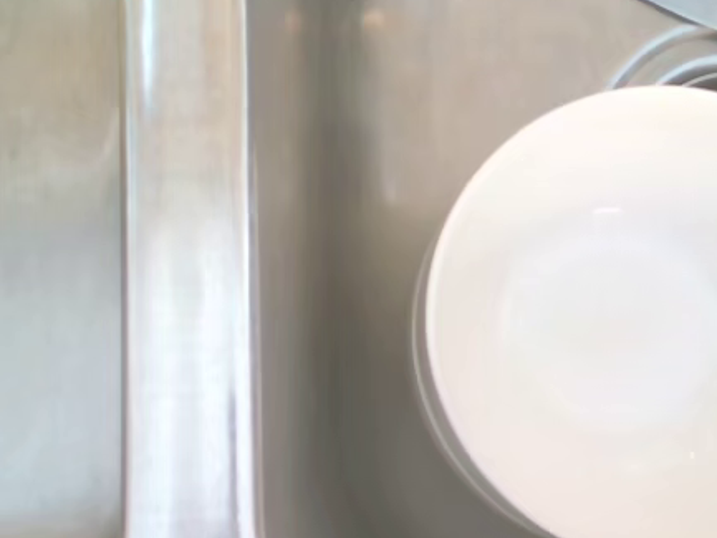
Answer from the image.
Judge whether the divider located at x=184, y=295 lies more than 18 inches away from the camera. True or false?
false
Measure the straight-line distance from the bowl located at x=654, y=326 to the divider located at x=184, y=295. [inches]
7
From the camera's point of view, is pixel x=25, y=394 or the bowl located at x=654, y=326 farther away?
pixel x=25, y=394
Do you think pixel x=555, y=222 or pixel x=224, y=257 is closer to the camera?
pixel x=224, y=257
When you look at this photo, can you tell me which of the two, pixel x=573, y=331 or pixel x=204, y=371, is positioned farther away from the camera that took it?
pixel x=573, y=331
what is distance between pixel x=219, y=53 and pixel x=245, y=254
[inches]
2
